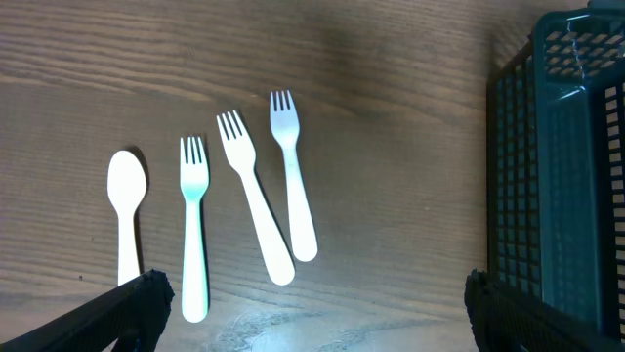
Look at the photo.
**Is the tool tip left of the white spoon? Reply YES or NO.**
NO.

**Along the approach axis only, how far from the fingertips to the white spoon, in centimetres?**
Roughly 18.3 centimetres.

